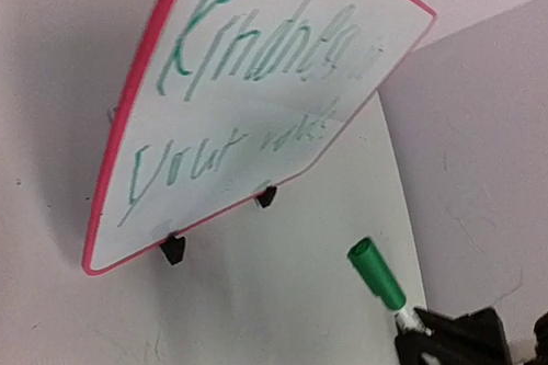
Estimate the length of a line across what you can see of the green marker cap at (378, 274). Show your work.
True span ≈ 1.2 cm
Opposite edges: (366, 283), (389, 268)
Span in pixels = √((389 - 366)² + (283 - 268)²) = 27 px
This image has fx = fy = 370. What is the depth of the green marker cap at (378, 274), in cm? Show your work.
Distance = focal length × true span / span in pixels = 370 × 1.2 / 27 = 16.4 cm
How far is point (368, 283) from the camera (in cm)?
16.4
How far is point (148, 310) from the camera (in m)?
0.315
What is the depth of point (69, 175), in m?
0.286
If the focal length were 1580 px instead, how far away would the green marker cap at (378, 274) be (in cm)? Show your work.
Distance = focal length × true span / span in pixels = 1580 × 1.2 / 27 = 70.2 cm
